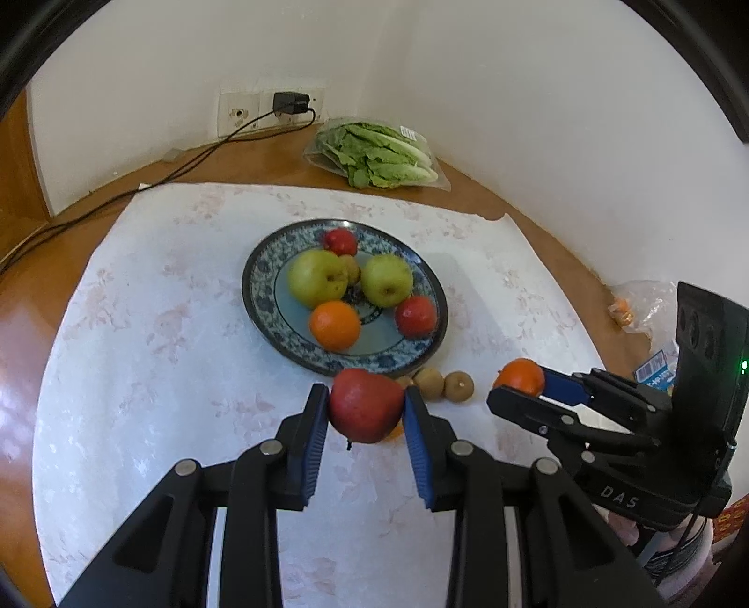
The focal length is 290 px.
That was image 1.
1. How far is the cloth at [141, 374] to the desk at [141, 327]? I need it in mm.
41 mm
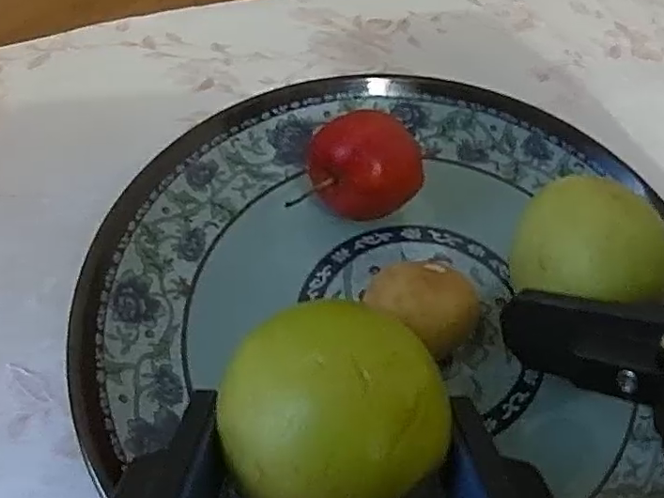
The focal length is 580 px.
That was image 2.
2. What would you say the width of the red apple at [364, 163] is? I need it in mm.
31 mm
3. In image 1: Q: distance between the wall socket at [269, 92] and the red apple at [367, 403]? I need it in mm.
591 mm
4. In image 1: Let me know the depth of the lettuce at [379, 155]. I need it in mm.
379 mm
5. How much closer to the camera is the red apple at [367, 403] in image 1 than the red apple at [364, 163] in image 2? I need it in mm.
46 mm
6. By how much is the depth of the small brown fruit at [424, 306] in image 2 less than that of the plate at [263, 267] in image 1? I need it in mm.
103 mm
